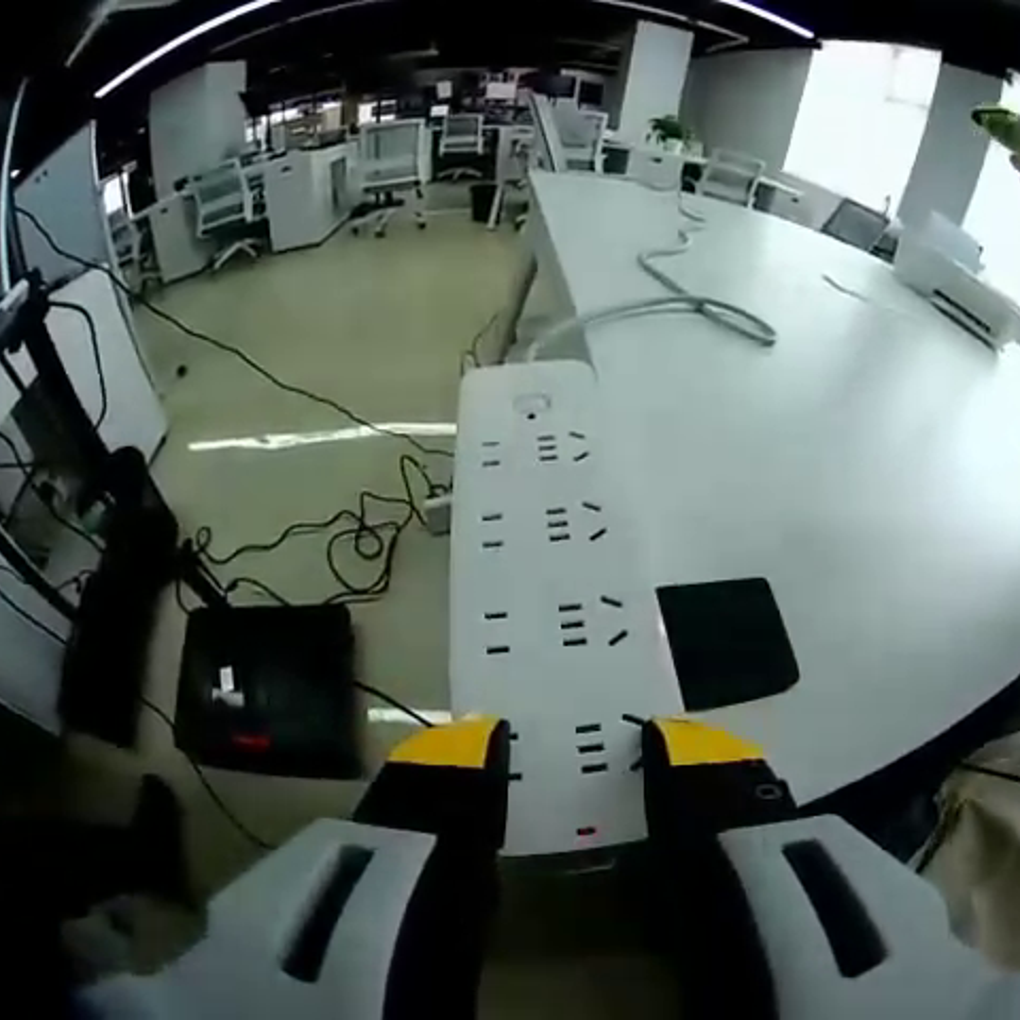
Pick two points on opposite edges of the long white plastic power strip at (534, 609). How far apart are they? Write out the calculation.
Actual span ≈ 6.9 cm
Opposite edges: (452, 632), (645, 580)
Apparent span = √((645 - 452)² + (632 - 580)²) = 200 px
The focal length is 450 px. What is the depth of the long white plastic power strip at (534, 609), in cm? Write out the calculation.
Depth = focal length × actual span / apparent span = 450 × 6.9 / 200 = 15.5 cm
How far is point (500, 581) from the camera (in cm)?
15.4
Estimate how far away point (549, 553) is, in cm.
16.1
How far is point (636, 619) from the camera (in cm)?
14.6
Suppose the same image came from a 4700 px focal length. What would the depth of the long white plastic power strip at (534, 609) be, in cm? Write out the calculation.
Depth = focal length × actual span / apparent span = 4700 × 6.9 / 200 = 162.2 cm
